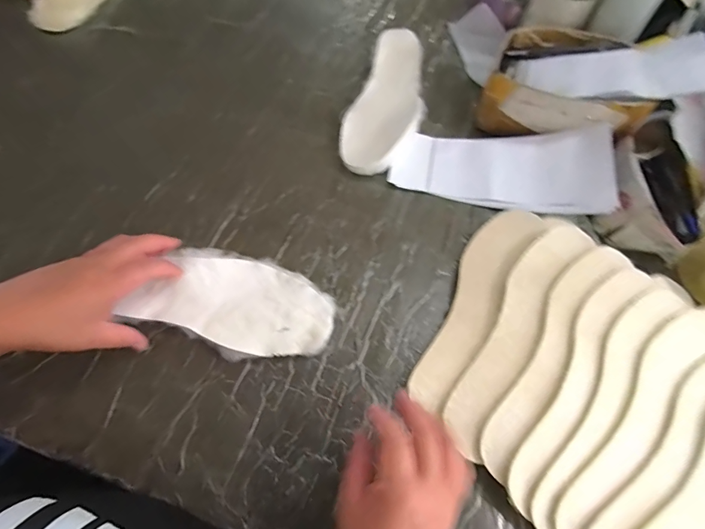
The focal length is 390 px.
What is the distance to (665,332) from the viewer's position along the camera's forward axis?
1.270ft

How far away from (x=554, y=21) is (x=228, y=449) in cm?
67.5

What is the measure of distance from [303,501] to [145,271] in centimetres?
25.0

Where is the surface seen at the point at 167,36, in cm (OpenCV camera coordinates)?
(-29.0, -35.7, 61.3)

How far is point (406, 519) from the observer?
25.1 cm

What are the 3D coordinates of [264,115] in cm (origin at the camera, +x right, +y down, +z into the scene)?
(-12.5, -21.1, 55.7)

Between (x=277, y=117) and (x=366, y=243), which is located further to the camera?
(x=277, y=117)

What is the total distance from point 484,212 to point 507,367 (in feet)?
0.653

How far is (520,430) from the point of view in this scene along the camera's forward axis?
34.7cm

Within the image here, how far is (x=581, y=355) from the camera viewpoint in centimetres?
37.3

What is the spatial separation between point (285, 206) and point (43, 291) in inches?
10.06

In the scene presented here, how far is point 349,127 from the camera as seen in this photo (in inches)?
20.87

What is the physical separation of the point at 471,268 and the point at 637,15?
1.355 feet

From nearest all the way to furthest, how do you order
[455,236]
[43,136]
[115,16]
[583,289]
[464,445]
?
[464,445] < [583,289] < [455,236] < [43,136] < [115,16]

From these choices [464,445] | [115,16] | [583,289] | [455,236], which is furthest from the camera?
[115,16]

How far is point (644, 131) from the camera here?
1.565 feet

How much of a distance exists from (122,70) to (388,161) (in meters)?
0.431

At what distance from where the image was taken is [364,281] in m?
0.447

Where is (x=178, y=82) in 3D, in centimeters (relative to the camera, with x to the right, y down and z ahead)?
(-25.8, -27.0, 58.2)

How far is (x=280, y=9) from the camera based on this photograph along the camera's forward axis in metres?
0.657

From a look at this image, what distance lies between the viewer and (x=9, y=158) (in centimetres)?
51.0

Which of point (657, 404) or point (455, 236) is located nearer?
point (657, 404)

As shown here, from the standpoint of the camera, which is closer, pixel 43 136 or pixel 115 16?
pixel 43 136
